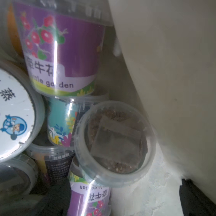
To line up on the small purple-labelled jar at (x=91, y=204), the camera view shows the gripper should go down.
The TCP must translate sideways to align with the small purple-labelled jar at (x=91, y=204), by 1.3 inches left.
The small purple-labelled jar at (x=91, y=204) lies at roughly 5.0 inches from the camera.
